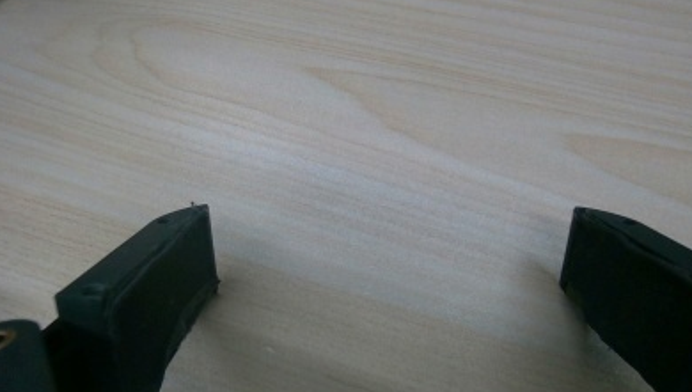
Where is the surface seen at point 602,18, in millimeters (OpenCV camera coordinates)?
(98, -68, 144)

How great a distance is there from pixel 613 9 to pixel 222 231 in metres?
0.165

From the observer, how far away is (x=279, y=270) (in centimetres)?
10.1

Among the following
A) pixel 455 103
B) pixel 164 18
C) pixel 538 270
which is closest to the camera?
pixel 538 270

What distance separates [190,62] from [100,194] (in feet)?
0.182

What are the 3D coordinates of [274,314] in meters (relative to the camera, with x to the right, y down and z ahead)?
(-0.018, 0.029, 0.096)

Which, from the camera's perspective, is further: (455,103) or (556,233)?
(455,103)

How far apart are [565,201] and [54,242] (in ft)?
0.468

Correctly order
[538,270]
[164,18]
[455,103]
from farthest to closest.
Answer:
[164,18] > [455,103] > [538,270]

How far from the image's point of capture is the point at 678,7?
146 millimetres

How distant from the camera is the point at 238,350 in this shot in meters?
0.092

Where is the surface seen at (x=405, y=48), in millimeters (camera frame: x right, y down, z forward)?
(21, -53, 138)

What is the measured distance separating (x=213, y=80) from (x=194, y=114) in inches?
0.61

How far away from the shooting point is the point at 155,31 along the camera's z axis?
0.146 meters

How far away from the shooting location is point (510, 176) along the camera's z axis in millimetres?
112

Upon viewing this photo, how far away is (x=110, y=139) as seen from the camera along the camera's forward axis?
4.83 inches

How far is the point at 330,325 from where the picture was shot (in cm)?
9.4

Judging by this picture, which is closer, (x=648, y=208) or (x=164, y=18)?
(x=648, y=208)

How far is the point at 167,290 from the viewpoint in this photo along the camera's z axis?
0.211ft

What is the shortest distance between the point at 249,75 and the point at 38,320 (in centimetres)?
9.2

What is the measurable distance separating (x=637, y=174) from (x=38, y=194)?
0.579 feet

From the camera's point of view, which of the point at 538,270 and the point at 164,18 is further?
the point at 164,18

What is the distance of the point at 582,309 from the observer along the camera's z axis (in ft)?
0.292
